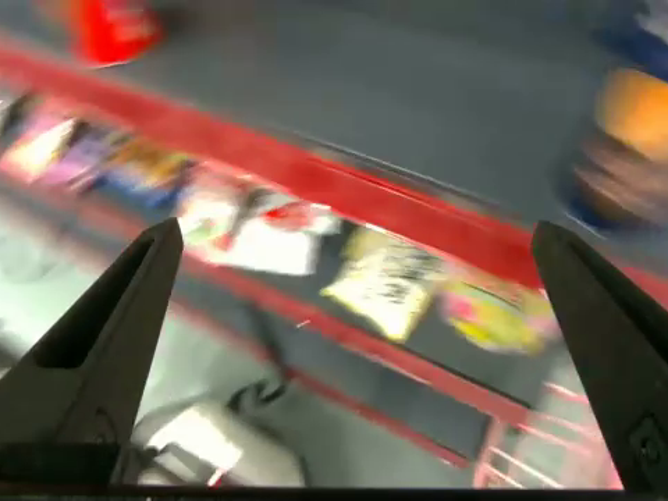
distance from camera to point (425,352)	65.2 cm
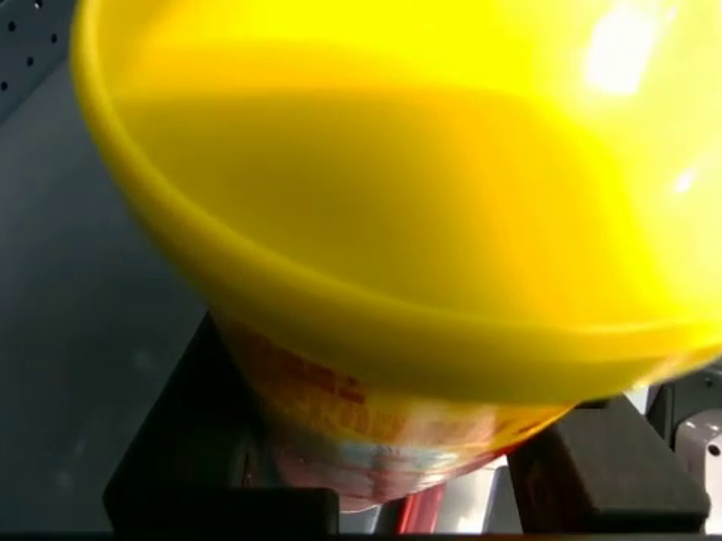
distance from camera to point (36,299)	23.6 cm
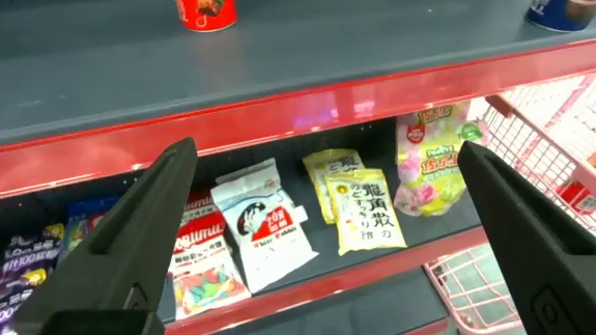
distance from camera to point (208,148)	29.9 cm
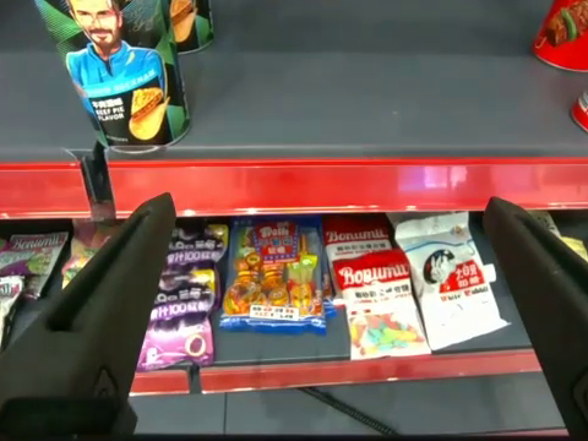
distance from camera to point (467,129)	30.3 cm
